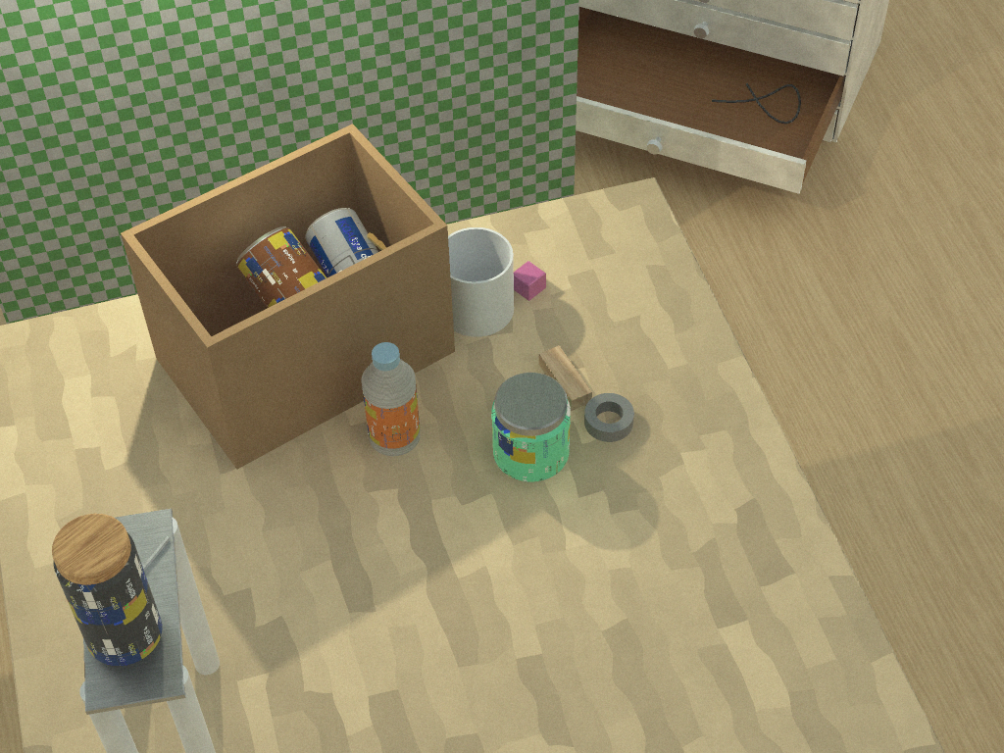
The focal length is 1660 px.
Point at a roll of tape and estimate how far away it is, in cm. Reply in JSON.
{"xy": [609, 405], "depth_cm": 193.0}
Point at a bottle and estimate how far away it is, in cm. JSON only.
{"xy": [390, 402], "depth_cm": 182.4}
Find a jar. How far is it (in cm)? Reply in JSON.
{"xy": [530, 426], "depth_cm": 180.0}
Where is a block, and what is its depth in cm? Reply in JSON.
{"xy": [528, 280], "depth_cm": 202.7}
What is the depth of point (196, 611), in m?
1.639
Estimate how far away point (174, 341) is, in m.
1.858
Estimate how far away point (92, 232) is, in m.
2.441
